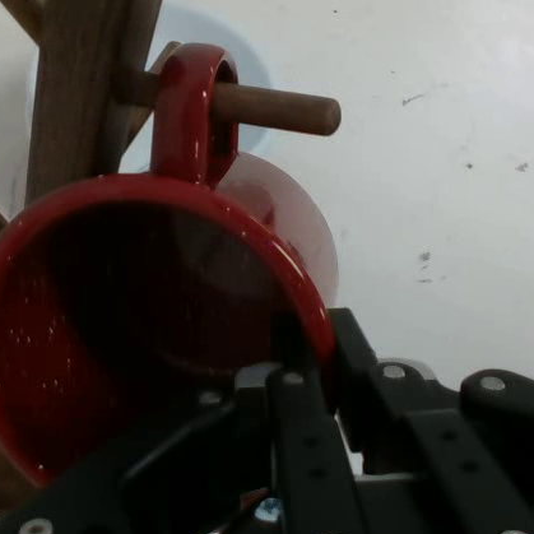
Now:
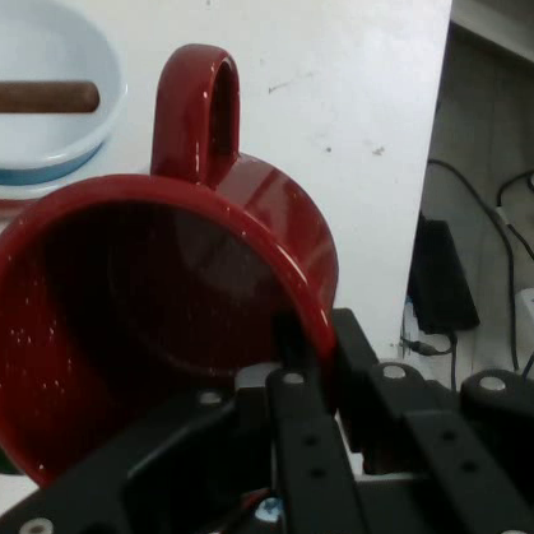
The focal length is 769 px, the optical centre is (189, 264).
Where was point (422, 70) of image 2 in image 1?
out of view
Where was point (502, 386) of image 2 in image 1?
on the gripper
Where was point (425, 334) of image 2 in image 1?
hidden
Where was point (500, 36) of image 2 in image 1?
out of view
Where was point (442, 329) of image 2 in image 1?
out of view
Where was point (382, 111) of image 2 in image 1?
[523, 124]
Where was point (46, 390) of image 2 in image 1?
moved
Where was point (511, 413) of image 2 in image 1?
on the gripper
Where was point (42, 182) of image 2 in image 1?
hidden
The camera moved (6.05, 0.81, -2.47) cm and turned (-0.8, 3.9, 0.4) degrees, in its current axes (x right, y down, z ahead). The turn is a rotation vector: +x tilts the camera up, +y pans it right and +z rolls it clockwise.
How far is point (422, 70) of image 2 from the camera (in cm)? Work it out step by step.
In image 1: out of view, so can't triangulate
Depth ≈ 72.1 cm
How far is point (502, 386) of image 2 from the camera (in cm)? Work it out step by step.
In image 1: it moves with the camera, so can't triangulate
Depth ≈ 14.7 cm
